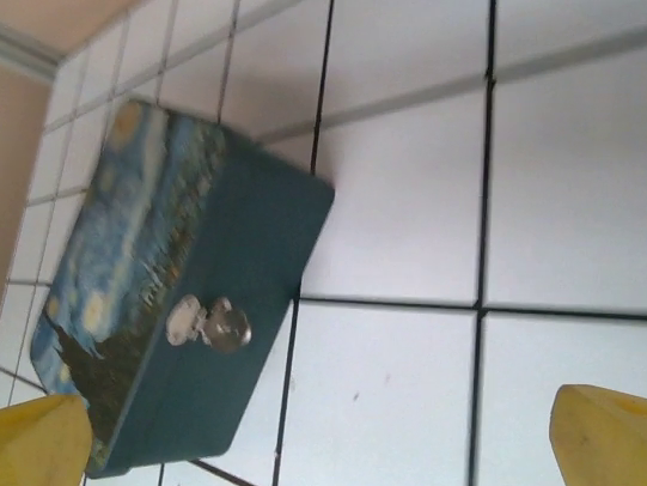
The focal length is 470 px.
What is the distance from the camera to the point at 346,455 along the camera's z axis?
215mm

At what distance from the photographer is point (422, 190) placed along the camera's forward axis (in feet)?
0.722

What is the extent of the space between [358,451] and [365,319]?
0.059 meters

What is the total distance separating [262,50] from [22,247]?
434 millimetres

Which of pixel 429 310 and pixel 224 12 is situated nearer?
pixel 429 310

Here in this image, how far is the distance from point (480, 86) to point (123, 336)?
0.199 meters

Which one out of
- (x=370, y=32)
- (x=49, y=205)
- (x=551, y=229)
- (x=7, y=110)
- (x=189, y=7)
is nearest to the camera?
(x=551, y=229)

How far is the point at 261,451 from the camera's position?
248 millimetres

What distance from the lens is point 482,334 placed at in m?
0.188

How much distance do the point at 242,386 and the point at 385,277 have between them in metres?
0.099

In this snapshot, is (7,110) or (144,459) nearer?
(144,459)

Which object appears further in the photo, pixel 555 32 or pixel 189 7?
pixel 189 7

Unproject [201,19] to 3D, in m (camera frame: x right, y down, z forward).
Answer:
(-0.103, -0.189, 0.394)

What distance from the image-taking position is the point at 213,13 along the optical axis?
38.4cm

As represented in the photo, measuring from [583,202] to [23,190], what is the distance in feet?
2.298

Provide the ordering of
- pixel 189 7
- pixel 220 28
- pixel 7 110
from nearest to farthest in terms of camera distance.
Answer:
pixel 220 28
pixel 189 7
pixel 7 110

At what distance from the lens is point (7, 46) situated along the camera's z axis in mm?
630

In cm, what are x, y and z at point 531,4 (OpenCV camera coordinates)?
(9.0, -10.3, 20.5)

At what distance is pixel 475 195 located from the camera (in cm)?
20.3

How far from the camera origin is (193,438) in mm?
239

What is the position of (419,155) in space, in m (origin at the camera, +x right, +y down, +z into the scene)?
(0.045, -0.042, 0.225)

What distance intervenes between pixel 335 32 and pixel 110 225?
17.1cm

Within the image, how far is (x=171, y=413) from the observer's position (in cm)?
22.2
